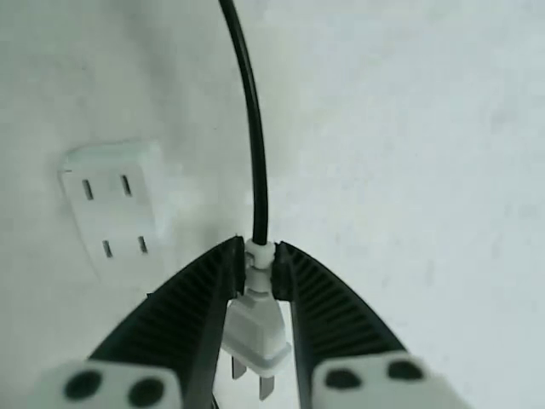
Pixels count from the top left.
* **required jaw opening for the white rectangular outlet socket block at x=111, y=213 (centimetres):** 4
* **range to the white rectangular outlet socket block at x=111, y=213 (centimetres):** 15
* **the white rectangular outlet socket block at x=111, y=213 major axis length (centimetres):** 6
